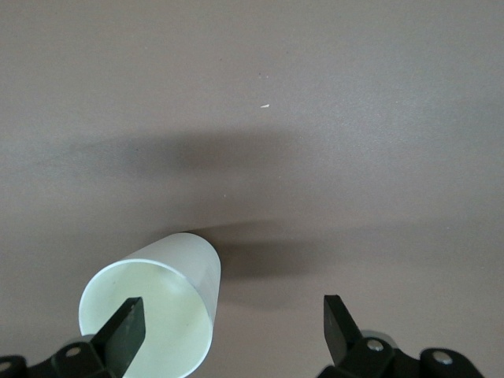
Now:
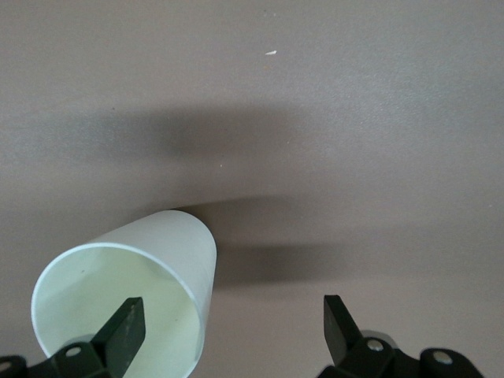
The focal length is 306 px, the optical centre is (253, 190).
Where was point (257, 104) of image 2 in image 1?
[255, 143]
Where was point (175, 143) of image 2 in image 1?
[187, 175]
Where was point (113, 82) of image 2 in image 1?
[136, 125]
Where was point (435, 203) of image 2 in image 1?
[408, 226]
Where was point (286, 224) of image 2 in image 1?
[281, 244]
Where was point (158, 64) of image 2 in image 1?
[174, 111]
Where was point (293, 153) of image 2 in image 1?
[286, 184]
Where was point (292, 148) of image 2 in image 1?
[285, 180]
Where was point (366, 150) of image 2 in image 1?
[348, 181]
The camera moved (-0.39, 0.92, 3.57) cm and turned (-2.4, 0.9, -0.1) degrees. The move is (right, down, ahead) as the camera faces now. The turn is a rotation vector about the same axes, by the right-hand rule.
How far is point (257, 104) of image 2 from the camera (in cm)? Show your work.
Match in image 1: (255, 143)
Lens distortion: small
Without the rotation = (255, 143) rotated by (2.4, -0.9, 0.1) degrees = (250, 130)
Shift in y = 130 - 104 = 26 px
Pixels from centre = 130 - 190 = -60 px
Depth = (focal length * move down - pixels from centre * move ahead) / shift = (306 * 0.92 - (-60) * 3.57) / 26 = (281.52 - (-214.2)) / 26 = 495.72 / 26 = 19.1 cm
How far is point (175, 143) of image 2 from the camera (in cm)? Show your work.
Match in image 1: (187, 175)
Lens distortion: small
Without the rotation = (187, 175) rotated by (2.4, -0.9, 0.1) degrees = (182, 162)
Shift in y = 162 - 143 = 19 px
Pixels from centre = 162 - 190 = -28 px
Depth = (focal length * move down - pixels from centre * move ahead) / shift = (306 * 0.92 - (-28) * 3.57) / 19 = (281.52 - (-99.96)) / 19 = 381.48 / 19 = 20.1 cm
